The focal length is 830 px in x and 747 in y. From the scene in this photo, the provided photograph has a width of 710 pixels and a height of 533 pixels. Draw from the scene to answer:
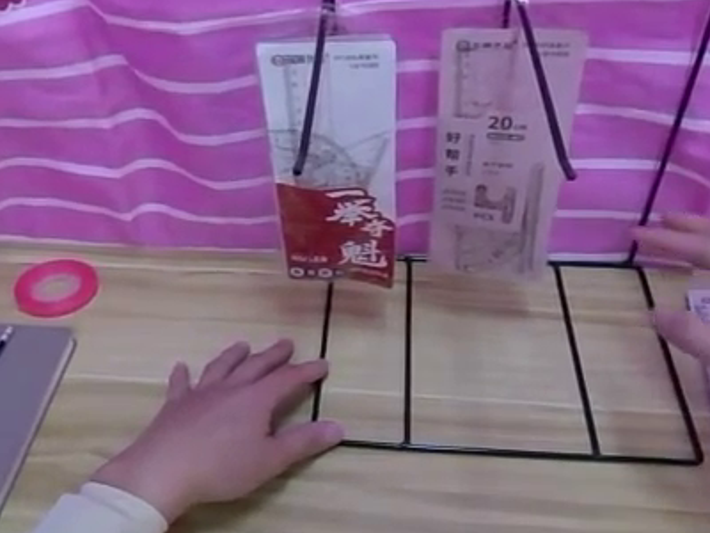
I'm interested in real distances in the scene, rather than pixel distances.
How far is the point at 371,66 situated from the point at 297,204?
0.127 meters

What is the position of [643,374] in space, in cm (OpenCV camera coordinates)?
(20.5, 8.5, 61.4)

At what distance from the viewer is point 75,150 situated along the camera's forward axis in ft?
2.105

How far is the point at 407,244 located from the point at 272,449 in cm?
27.2

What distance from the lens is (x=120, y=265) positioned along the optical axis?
70.1cm

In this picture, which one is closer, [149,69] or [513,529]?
[513,529]

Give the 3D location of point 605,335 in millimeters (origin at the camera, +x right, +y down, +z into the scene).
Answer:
(187, 57, 644)

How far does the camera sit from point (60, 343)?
2.035 feet

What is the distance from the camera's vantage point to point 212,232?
0.704m

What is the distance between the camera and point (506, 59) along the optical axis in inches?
19.65

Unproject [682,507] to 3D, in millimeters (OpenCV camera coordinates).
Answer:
(200, 164, 533)

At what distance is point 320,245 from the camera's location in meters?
0.597

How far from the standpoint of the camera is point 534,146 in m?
0.541

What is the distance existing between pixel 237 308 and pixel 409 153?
193 mm

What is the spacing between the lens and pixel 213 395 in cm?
53.6

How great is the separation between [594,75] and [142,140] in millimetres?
337

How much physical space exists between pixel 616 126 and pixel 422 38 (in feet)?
0.573

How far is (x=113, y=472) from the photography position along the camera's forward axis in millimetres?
463

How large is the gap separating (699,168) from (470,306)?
19.7 cm
